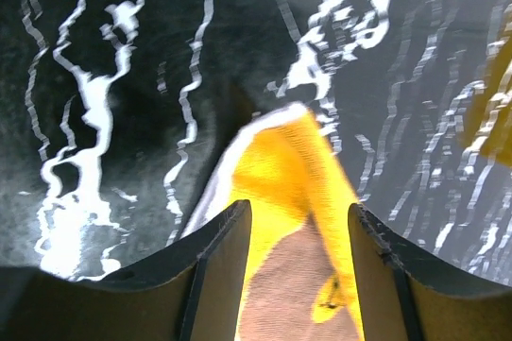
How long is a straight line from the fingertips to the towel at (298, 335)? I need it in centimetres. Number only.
14.6
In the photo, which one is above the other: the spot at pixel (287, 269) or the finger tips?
the finger tips
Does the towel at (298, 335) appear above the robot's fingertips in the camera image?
no
